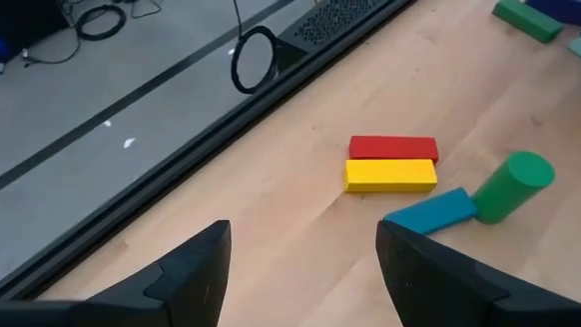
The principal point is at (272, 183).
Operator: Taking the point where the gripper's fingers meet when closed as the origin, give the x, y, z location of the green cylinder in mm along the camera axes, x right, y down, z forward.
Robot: (157, -18, 113)
